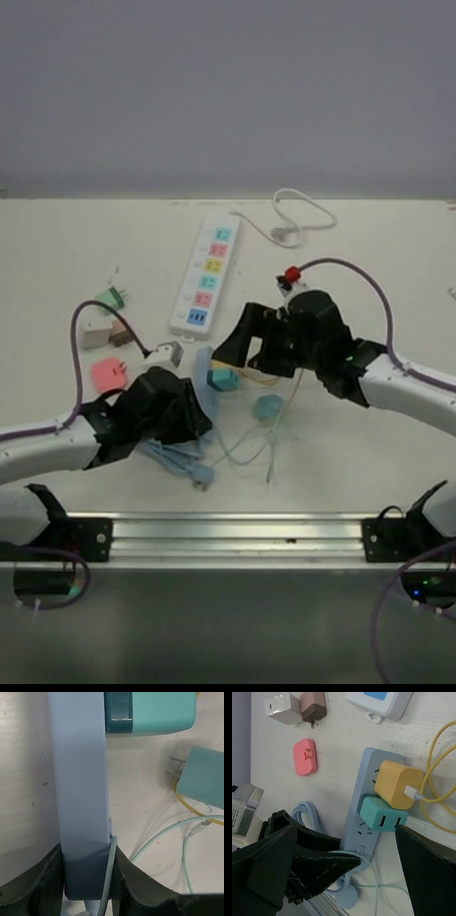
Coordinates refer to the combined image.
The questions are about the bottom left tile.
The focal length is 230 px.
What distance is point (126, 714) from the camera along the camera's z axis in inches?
4.23

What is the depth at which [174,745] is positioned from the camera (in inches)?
8.07

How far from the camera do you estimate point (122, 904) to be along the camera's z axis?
0.285 ft

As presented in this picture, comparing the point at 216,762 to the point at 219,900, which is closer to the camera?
the point at 219,900

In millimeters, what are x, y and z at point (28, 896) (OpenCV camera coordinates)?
(-27, 29, 69)

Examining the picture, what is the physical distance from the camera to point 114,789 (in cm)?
17.7

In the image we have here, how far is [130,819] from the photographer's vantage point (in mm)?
191

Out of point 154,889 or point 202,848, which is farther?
point 202,848

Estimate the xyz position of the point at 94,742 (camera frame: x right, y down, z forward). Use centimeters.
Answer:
(-0.9, -3.0, 10.9)

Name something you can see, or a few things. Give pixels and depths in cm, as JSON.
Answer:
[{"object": "light blue power strip", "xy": [77, 785], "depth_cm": 11.3}, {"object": "loose teal adapter", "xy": [215, 778], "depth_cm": 18.2}]

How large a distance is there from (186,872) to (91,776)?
0.187m

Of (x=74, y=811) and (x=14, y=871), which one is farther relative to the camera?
(x=14, y=871)

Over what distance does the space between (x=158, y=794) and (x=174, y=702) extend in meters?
0.104

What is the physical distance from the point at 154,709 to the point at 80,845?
7.7 cm

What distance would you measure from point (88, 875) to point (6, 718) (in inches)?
3.99

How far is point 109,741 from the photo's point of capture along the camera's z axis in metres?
0.167

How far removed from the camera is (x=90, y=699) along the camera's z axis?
10.4cm

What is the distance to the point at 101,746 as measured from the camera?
0.359ft
